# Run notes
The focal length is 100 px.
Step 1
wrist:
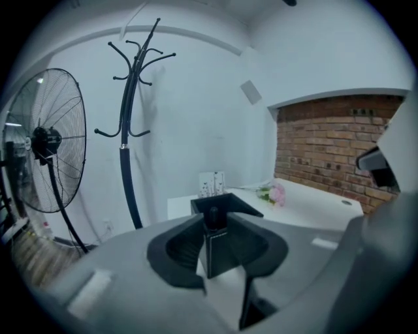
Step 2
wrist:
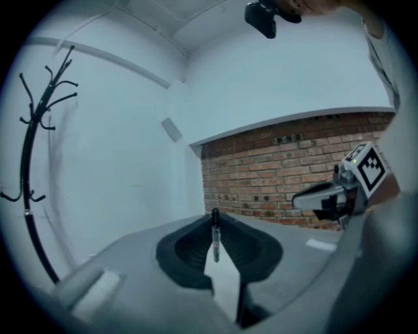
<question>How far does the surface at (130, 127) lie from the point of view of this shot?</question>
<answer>57.6 centimeters</answer>
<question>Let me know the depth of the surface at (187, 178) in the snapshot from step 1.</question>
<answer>72.0 centimeters</answer>
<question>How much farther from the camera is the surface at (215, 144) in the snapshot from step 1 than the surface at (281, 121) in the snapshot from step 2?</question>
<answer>24.0 centimeters</answer>
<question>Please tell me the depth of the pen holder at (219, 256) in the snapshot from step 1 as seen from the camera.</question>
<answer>11.2 centimeters</answer>
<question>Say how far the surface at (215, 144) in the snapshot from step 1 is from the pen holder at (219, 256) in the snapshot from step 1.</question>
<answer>72.9 centimeters</answer>
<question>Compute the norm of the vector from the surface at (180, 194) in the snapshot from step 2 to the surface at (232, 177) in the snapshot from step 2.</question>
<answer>47.2 centimeters</answer>
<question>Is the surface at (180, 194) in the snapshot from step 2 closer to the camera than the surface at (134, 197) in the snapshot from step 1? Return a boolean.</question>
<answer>false</answer>
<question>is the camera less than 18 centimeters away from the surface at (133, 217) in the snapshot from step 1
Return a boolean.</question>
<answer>false</answer>
